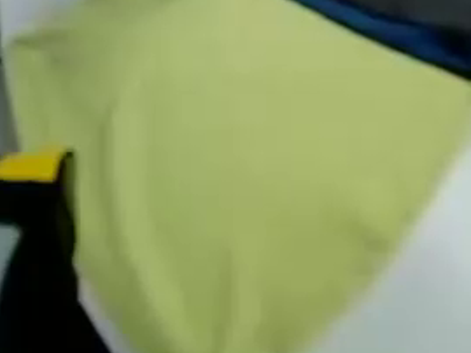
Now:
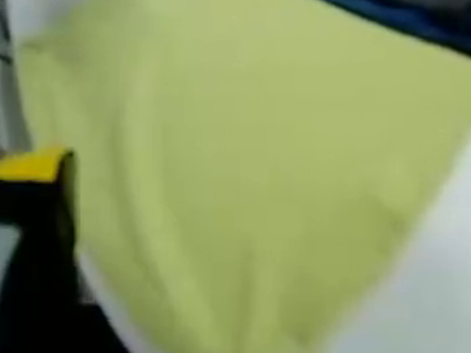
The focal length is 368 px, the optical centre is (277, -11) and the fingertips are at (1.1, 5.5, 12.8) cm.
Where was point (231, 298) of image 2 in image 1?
[210, 307]
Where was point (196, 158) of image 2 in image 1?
[182, 165]
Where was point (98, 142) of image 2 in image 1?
[86, 145]
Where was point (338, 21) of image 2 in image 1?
[332, 35]
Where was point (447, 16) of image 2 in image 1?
[440, 35]
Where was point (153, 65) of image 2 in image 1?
[143, 69]
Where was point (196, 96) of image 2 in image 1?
[186, 103]
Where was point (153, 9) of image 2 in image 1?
[145, 13]
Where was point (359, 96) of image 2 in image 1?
[349, 112]
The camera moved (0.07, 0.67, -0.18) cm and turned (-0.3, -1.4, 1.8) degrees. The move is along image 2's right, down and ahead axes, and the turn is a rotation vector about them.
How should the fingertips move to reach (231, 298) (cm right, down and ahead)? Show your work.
Match in image 1: (210, 307)
Lens distortion: too large to triangulate
Depth by eye ≈ 12.3 cm
Right of the camera ≈ -2.1 cm
Down from the camera ≈ 14.2 cm
From the fingertips = (right, down, depth) - fingertips = (-2.1, 14.2, 12.3) - (1.1, 5.5, 12.8) = (-3.2, 8.7, -0.5) cm
Between the fingers? no
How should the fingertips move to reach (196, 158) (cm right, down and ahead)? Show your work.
Match in image 1: (182, 165)
Lens distortion: too large to triangulate
Depth by eye ≈ 19.2 cm
Right of the camera ≈ -4.7 cm
Down from the camera ≈ 9.7 cm
From the fingertips = (right, down, depth) - fingertips = (-4.7, 9.7, 19.2) - (1.1, 5.5, 12.8) = (-5.8, 4.2, 6.4) cm
Between the fingers? no
